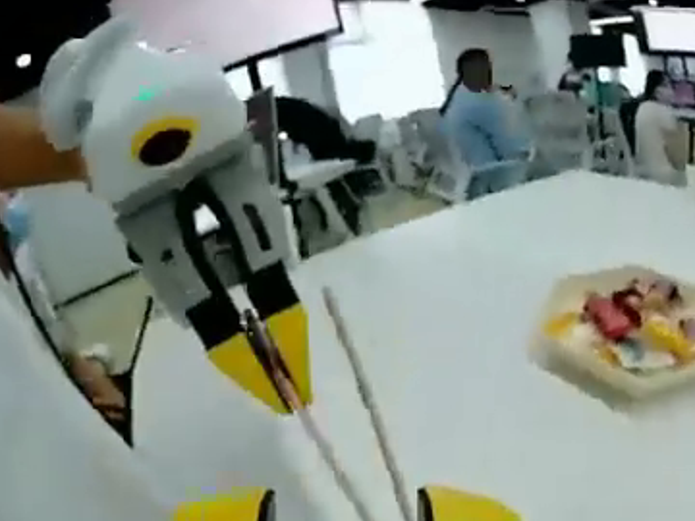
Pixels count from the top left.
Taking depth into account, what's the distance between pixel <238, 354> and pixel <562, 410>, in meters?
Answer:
0.250m
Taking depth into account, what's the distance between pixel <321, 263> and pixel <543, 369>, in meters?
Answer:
0.467m
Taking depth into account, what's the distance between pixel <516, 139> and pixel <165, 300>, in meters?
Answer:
2.032m
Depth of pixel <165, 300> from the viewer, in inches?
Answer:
7.4in
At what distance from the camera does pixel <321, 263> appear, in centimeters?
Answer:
72.8cm
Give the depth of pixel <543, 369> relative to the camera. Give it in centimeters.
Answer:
32.7cm
